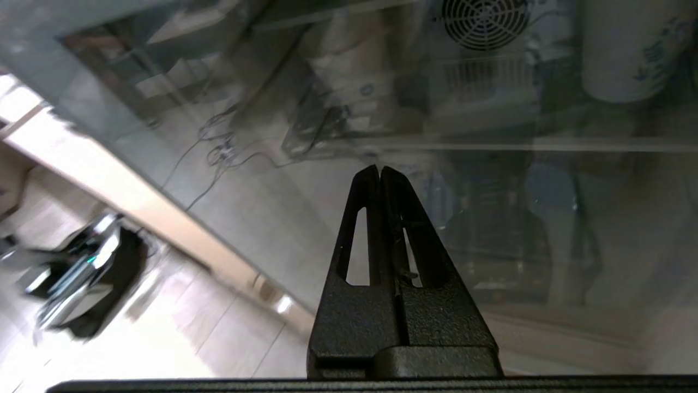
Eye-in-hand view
From the viewpoint of this photo, pixel (77, 274) is 1.46m away.
From the viewpoint of this photo, pixel (84, 284) is 1.46m away.
Pixel (80, 301) is at a depth of 1.46m.
Pixel (60, 315) sits 1.41m from the camera.
